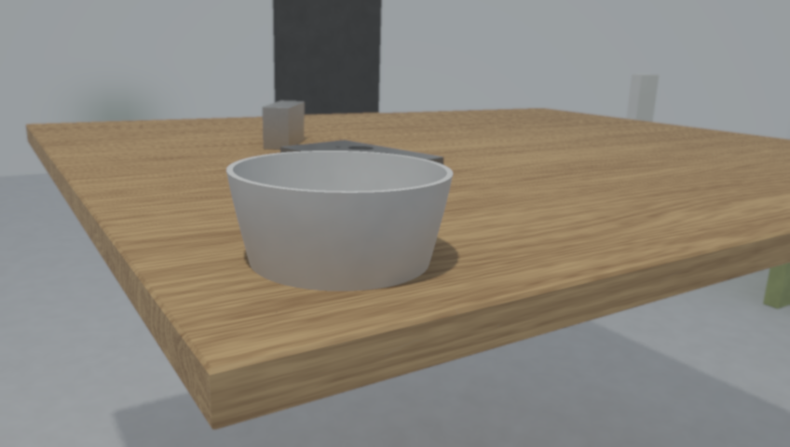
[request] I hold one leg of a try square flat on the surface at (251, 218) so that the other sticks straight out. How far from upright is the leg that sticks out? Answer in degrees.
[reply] 79
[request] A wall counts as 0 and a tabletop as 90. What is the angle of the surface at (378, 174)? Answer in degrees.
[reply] 10
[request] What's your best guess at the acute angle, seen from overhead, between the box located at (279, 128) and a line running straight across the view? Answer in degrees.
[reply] 86
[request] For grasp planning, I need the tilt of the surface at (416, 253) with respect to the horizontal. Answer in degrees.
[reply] 77
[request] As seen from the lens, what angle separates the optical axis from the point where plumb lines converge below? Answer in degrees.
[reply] 75
